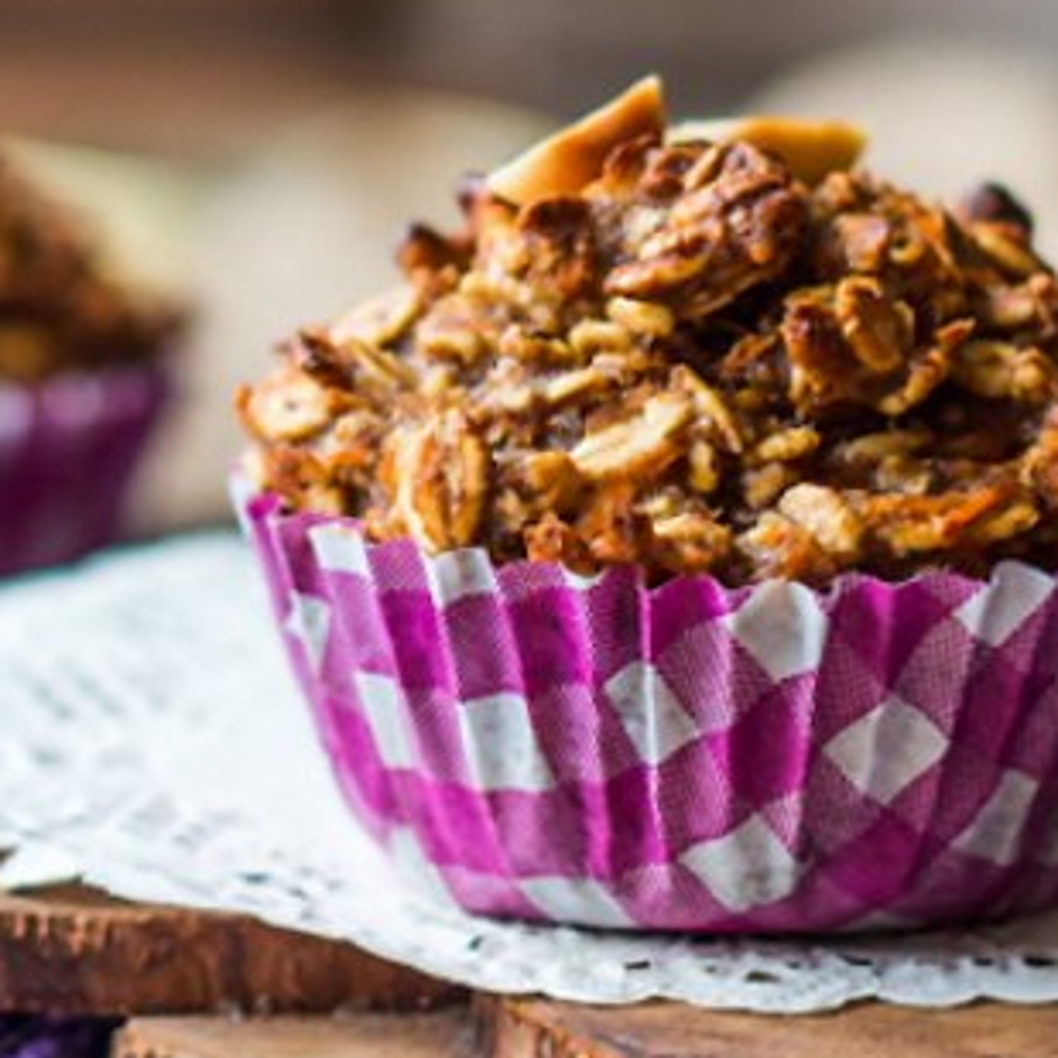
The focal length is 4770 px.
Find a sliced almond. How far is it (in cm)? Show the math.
Position in the image: (789, 142)
Opposite edges: (683, 124), (864, 152)
Size in pixels = sqrt((864 - 683)^2 + (152 - 124)^2) = 183 px
True size: about 1.3 cm
Depth = focal length * true size / size in pixels = 4770 * 1.3 / 183 = 33.9 cm
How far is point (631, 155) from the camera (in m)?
0.34
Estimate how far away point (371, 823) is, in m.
0.35
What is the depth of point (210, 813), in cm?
36.0
